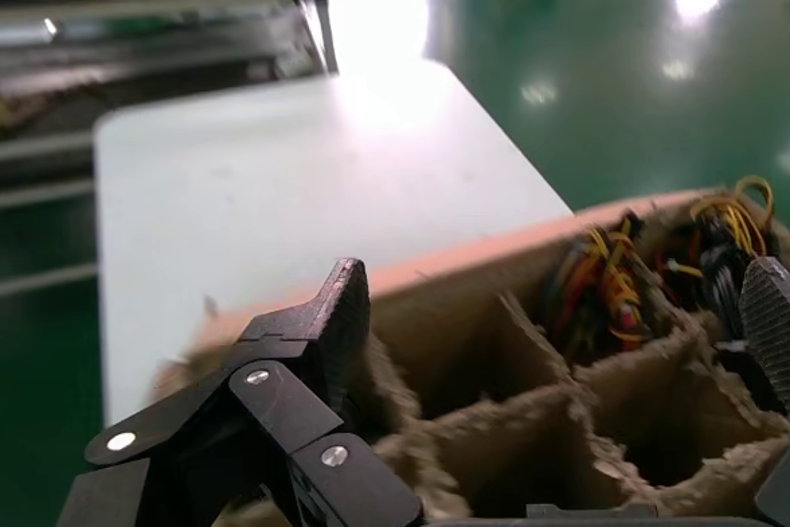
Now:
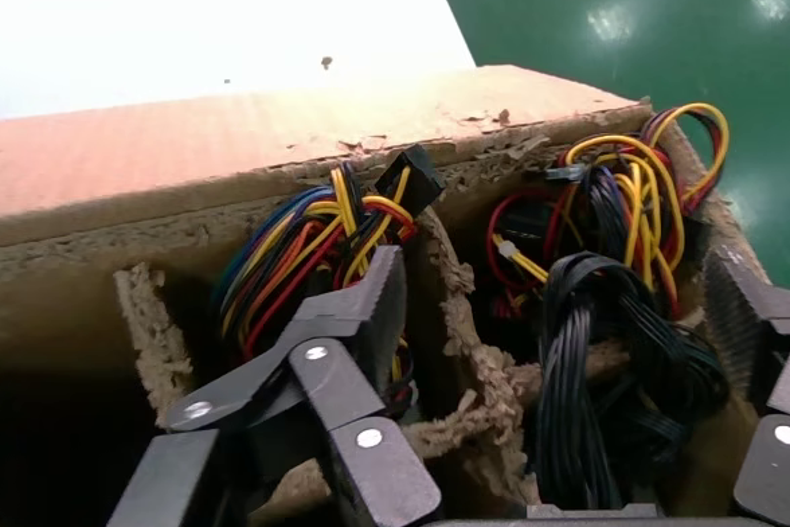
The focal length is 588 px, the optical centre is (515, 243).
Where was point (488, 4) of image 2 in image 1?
hidden
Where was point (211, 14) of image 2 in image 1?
[404, 221]
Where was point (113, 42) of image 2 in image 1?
[349, 247]
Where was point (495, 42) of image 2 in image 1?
hidden
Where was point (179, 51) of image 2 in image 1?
[390, 247]
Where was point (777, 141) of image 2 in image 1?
out of view
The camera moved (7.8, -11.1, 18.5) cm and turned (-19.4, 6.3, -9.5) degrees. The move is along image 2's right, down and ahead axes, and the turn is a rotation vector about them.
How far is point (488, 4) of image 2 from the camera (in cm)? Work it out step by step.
In image 1: hidden, so can't triangulate
Depth by eye ≈ 161.6 cm
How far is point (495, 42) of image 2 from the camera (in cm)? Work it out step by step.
In image 1: hidden, so can't triangulate
Depth by eye ≈ 156.4 cm
